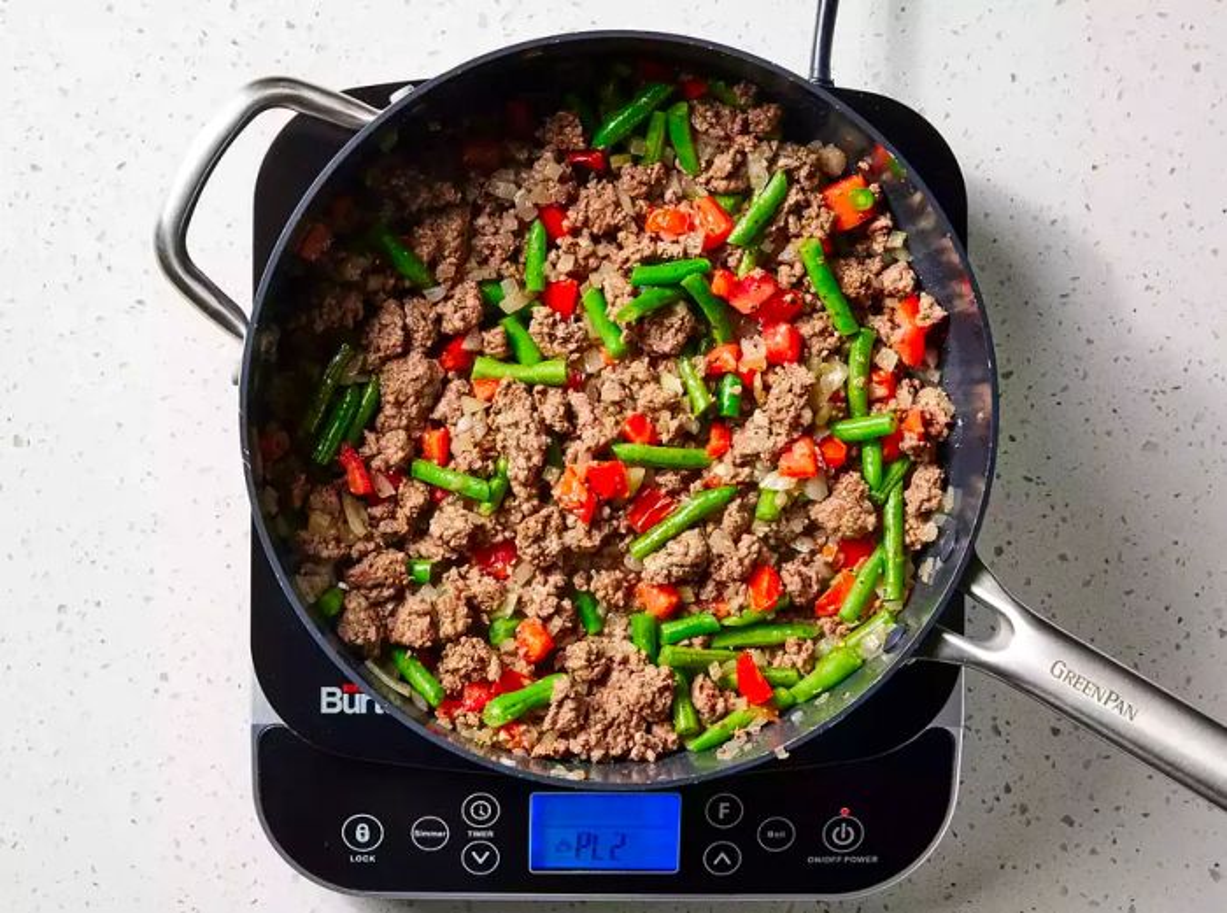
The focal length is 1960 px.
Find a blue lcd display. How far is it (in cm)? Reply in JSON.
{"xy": [605, 831], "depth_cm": 86.7}
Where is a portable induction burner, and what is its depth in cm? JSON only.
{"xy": [560, 835], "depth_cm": 86.7}
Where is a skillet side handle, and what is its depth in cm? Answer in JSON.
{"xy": [204, 169], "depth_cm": 76.5}
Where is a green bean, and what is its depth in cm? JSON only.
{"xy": [682, 519], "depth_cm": 83.9}
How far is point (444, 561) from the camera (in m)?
0.842
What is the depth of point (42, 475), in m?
0.908
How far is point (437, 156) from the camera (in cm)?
83.4
